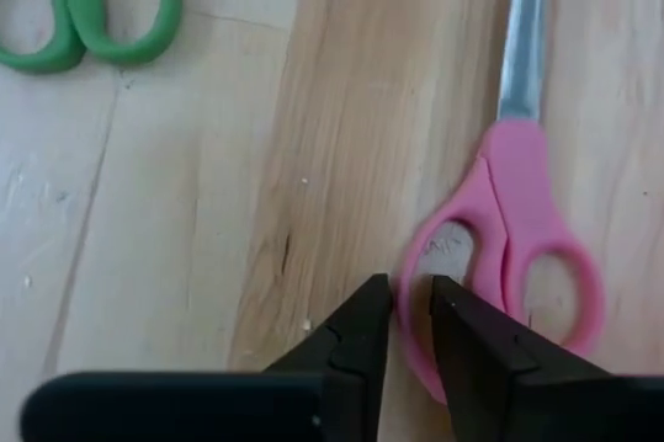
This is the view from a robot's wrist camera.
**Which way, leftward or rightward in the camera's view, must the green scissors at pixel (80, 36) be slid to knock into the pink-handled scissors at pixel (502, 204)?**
rightward

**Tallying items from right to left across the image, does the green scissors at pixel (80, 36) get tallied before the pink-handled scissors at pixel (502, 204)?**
no

